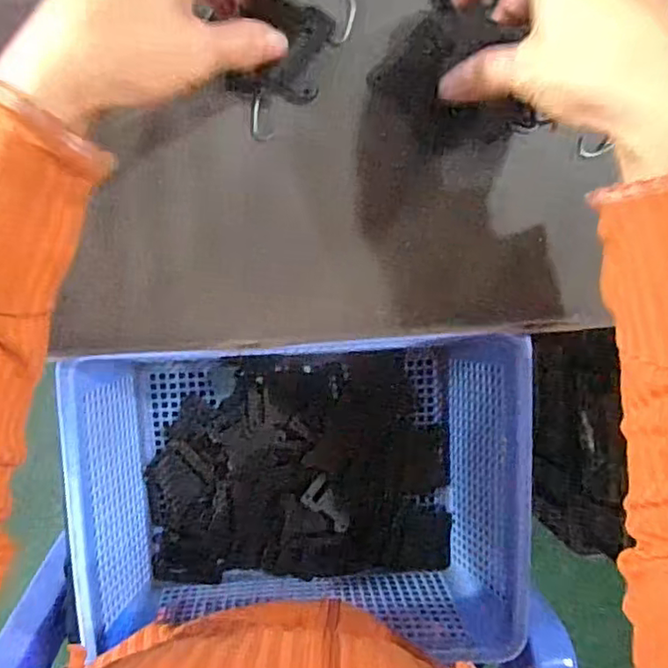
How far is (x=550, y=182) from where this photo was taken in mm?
355

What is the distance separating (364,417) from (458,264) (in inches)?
6.79

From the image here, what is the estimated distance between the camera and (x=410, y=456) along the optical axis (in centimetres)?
49.6

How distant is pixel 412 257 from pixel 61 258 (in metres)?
0.191

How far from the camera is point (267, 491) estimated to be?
46.7 centimetres

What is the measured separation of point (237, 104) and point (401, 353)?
23.6 cm

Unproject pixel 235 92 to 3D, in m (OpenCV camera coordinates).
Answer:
(-0.053, -0.128, 0.329)

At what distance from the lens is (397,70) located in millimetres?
343

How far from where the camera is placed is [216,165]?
334 mm

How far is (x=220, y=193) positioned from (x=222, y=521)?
26.7cm

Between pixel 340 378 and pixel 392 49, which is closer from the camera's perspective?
pixel 392 49

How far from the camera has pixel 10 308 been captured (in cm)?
24.6

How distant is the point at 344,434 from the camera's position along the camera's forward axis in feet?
1.575

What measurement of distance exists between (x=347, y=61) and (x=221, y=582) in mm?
391

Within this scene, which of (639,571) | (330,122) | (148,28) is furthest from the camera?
(330,122)

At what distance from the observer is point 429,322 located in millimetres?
361

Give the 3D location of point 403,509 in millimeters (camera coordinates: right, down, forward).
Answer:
(58, 147, 495)

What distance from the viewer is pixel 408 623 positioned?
43.1 cm

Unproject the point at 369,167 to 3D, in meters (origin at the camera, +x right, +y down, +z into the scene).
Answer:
(0.019, -0.093, 0.347)

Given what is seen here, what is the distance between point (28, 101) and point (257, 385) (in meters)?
0.279

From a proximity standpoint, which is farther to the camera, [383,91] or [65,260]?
[383,91]

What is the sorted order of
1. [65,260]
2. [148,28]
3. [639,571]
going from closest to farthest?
1. [148,28]
2. [65,260]
3. [639,571]

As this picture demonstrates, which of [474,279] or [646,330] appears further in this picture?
[474,279]
